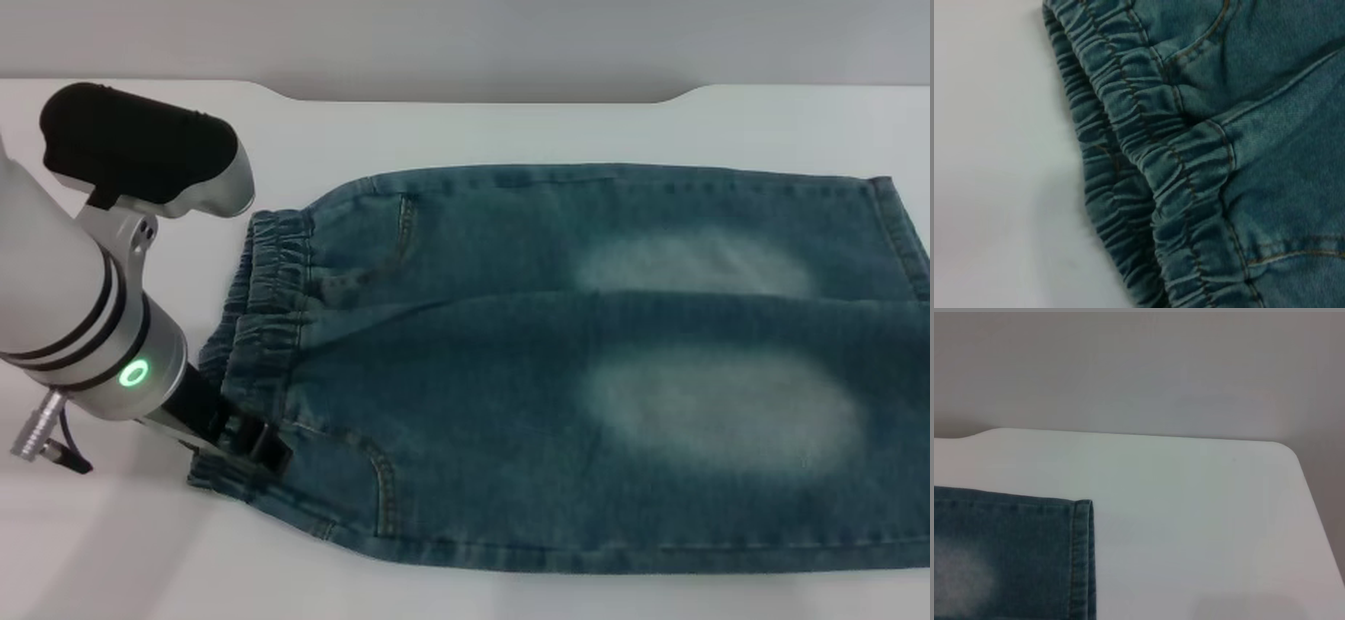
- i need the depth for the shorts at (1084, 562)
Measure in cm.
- 38.8 cm
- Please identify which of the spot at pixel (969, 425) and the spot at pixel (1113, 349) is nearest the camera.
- the spot at pixel (1113, 349)
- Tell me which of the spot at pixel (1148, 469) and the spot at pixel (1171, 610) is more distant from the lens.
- the spot at pixel (1148, 469)
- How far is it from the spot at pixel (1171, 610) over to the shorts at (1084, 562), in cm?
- 9.6 cm
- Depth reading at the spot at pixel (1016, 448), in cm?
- 48.7 cm
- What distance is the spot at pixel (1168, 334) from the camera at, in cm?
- 39.6 cm
